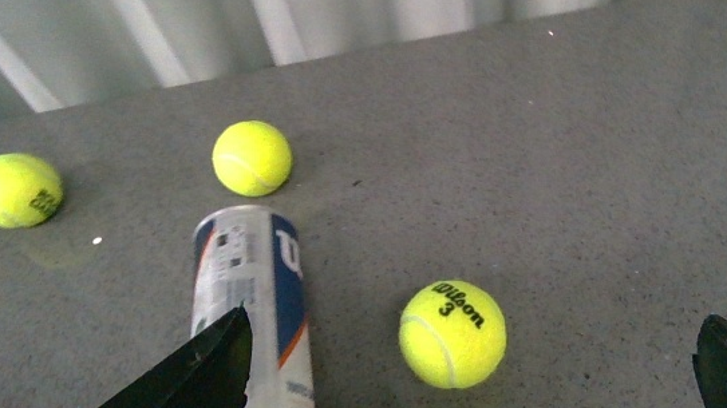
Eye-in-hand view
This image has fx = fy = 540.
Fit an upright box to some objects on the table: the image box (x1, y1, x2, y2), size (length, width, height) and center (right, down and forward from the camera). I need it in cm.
1. yellow tennis ball: [399, 280, 506, 388]; [5.9, 5.9, 5.8]; [5.7, 8.9, 32.6] cm

